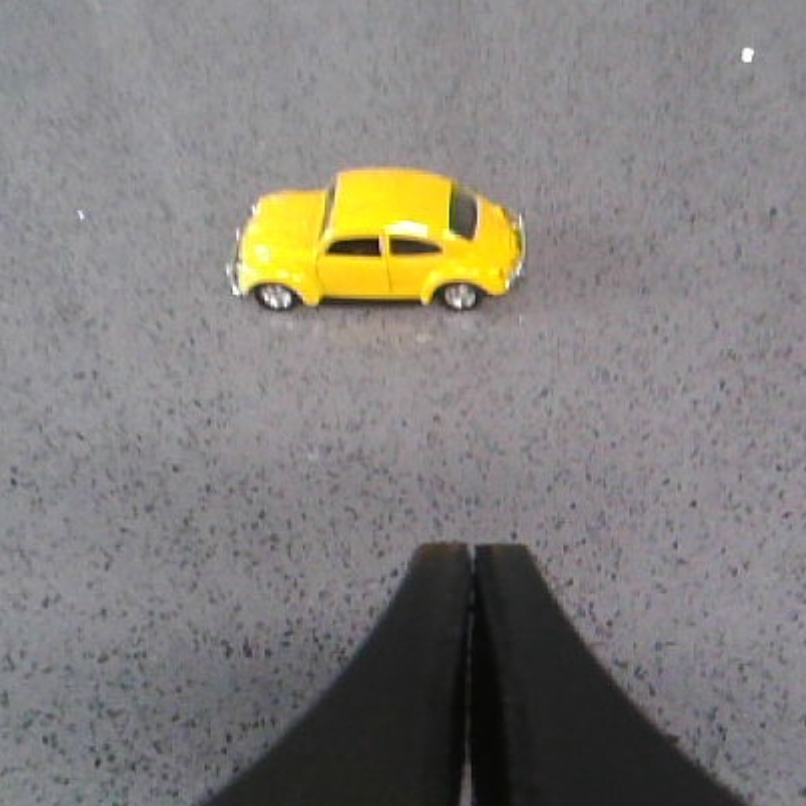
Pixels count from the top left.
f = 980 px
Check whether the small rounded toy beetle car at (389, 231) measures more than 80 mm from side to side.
No.

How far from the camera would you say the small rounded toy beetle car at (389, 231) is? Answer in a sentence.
It's roughly 350 mm from the lens.

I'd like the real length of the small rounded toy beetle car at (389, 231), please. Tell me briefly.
About 106 mm.

